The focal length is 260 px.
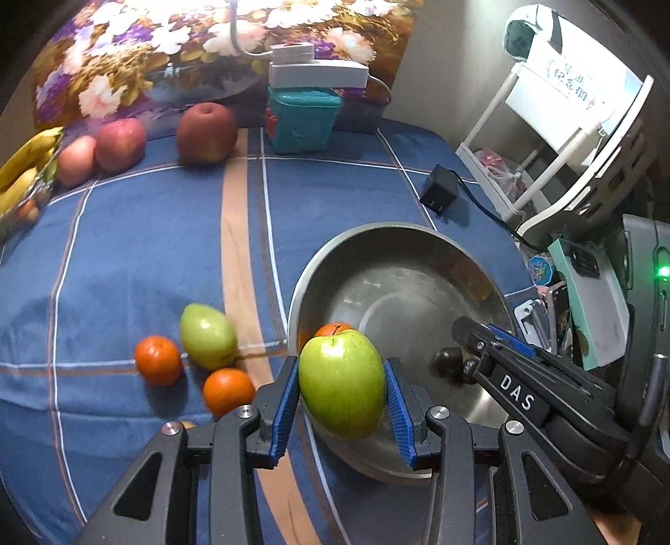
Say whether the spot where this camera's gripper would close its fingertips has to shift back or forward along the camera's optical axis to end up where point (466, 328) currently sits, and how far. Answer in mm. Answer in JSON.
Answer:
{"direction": "forward", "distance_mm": 28}

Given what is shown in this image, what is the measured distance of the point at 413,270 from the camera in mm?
258

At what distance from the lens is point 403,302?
24.2 cm

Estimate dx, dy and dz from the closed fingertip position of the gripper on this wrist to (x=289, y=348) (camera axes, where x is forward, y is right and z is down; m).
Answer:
(0.033, -0.032, 0.000)

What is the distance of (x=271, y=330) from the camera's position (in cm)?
19.3

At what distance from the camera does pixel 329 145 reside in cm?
31.9

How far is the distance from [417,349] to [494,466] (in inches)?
6.52

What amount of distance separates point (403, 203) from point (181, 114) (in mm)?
333

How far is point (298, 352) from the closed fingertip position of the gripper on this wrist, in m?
0.04

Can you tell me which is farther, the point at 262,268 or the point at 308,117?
the point at 308,117

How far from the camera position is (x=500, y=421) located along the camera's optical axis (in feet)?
0.60

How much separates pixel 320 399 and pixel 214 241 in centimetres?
17.4

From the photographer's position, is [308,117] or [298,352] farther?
[308,117]

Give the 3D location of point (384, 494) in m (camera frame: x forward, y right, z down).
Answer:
(0.160, 0.036, 0.161)

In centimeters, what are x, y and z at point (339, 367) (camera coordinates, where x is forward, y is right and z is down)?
(10.2, 0.0, 2.9)

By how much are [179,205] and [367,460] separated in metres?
0.28

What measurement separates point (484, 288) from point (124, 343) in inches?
13.77

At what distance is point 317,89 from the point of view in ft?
0.75

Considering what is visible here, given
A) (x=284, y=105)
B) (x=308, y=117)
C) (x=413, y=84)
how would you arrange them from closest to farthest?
(x=284, y=105) → (x=308, y=117) → (x=413, y=84)

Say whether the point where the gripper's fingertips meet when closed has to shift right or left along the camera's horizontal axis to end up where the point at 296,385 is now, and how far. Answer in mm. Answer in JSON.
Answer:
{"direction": "left", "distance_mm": 19}

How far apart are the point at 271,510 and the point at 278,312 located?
0.519ft

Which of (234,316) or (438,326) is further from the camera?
(438,326)

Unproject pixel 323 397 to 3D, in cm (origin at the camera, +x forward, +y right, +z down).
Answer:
(10.1, -0.6, 4.2)

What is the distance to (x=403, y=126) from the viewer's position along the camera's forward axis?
0.42 meters

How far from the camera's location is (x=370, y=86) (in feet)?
0.95

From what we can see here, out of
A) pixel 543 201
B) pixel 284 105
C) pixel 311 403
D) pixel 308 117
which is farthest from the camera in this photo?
pixel 543 201

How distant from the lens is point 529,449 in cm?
5.2
